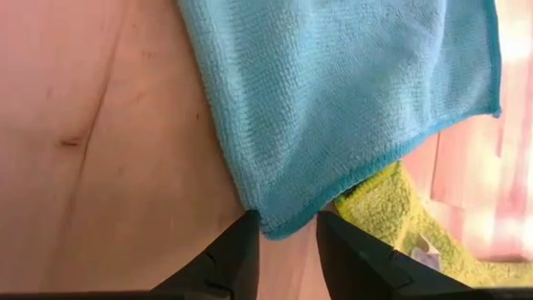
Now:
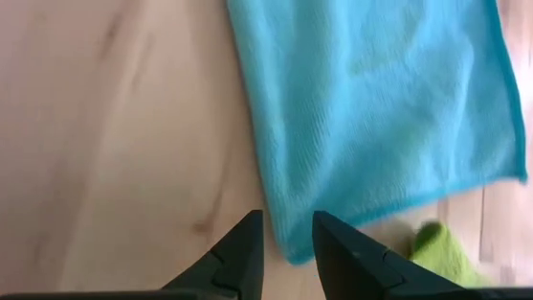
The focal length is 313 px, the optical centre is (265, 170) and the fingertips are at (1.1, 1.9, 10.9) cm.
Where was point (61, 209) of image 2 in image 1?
out of view
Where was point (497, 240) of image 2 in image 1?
[450, 178]
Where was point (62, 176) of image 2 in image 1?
out of view
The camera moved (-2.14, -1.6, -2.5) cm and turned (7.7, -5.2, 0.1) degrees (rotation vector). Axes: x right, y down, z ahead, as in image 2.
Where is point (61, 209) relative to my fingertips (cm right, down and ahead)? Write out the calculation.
Same point in image 1: out of view, so can't triangulate
Depth: about 9.5 cm
Right of the camera = (x - centre x) * depth / focal length = (61 - 265) * 9.5 / 313 = -6.2 cm
Down from the camera = (y - centre y) * depth / focal length = (209 - 170) * 9.5 / 313 = 1.2 cm
From the fingertips = (right, down, depth) - fingertips = (-6.2, 1.2, 9.5) - (1.1, 1.9, 10.9) = (-7.3, -0.7, -1.4) cm
If I closed now, would that point be between the fingertips? no
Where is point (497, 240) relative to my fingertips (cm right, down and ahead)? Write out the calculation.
Same point in image 1: (450, 178)
Lens distortion: small
Without the rotation = (450, 178) rotated by (-7.7, 5.2, -0.1) degrees = (493, 222)
Parallax in y = 222 - 240 = -18 px
Pixels from centre = 222 - 170 = 52 px
Depth = (focal length * move down - pixels from centre * move ahead) / parallax = (313 * (-1.6) - 52 * (-2.5)) / (-18) = (-500.8 - (-130)) / (-18) = -370.8 / (-18) = 20.6 cm
Right of the camera: about 15.4 cm
Down from the camera: about 4.7 cm
From the fingertips = (right, down, depth) - fingertips = (15.4, 4.7, 20.6) - (1.1, 1.9, 10.9) = (14.3, 2.8, 9.7) cm
If I closed now, would that point be between the fingertips? no
